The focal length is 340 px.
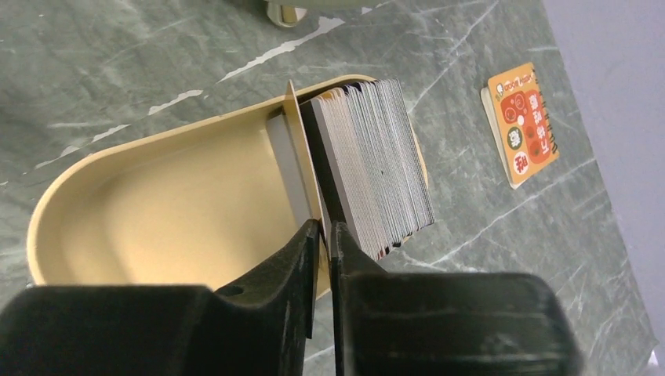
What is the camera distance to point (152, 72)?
176mm

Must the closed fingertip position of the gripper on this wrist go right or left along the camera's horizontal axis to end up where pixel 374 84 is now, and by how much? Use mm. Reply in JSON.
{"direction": "right", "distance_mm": 25}

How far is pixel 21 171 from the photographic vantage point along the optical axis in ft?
0.484

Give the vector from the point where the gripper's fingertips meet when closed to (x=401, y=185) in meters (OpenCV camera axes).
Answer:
(0.040, -0.019, 0.035)

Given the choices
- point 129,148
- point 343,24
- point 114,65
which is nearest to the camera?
point 129,148

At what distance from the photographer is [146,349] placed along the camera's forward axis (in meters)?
0.031

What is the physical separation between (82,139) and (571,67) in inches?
18.72

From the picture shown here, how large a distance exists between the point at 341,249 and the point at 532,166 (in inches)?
11.85

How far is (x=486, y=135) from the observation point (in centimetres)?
31.7

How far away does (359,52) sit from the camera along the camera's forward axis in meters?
0.245

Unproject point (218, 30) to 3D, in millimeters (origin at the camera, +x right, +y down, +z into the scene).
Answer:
(-69, -89, 194)

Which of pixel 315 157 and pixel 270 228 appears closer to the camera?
pixel 315 157

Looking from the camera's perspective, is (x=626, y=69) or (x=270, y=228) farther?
(x=626, y=69)

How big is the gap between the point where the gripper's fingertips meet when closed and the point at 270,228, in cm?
6.3

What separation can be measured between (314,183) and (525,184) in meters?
0.274

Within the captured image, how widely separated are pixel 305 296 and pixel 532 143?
0.312 m

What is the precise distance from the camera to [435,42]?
0.286 metres

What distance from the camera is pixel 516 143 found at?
32.5 centimetres

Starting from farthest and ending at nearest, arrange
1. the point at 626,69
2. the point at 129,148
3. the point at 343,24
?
the point at 626,69
the point at 343,24
the point at 129,148

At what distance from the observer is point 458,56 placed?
0.986 feet

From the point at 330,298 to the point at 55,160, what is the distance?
0.549ft

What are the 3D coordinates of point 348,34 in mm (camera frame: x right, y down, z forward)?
(7, -108, 241)

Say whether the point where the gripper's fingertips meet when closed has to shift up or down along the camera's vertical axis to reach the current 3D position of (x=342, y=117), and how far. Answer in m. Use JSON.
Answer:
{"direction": "up", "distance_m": 0.052}

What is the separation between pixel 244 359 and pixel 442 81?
0.925ft

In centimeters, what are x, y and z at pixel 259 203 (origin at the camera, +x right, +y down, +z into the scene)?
(-4.6, 1.0, 19.9)

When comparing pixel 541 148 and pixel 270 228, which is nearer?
pixel 270 228

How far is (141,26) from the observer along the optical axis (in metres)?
0.174
